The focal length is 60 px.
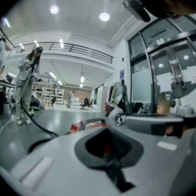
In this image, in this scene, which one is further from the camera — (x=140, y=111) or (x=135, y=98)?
(x=135, y=98)

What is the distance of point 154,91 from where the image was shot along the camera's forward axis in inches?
52.35

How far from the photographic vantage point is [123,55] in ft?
7.12

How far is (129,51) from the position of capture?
212.3 centimetres

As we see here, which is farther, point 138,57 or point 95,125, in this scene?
point 138,57

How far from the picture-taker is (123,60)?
2.21m

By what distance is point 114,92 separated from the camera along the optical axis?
2168mm

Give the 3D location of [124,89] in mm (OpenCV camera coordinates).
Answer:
(991, -318, 2036)

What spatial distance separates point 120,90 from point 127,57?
5.561ft

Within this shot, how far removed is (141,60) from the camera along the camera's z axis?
1.70 m

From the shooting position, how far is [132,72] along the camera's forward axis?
2.20 metres

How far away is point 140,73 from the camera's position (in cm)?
186.1

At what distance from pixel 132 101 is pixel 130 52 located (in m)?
2.40

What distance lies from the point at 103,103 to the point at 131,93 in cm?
149.2

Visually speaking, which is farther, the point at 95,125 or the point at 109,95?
the point at 109,95

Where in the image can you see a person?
(27,76)

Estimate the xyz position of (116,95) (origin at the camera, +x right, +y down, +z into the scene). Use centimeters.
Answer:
(69.9, -8.1, 210.0)

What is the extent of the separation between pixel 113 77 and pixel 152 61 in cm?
195.8
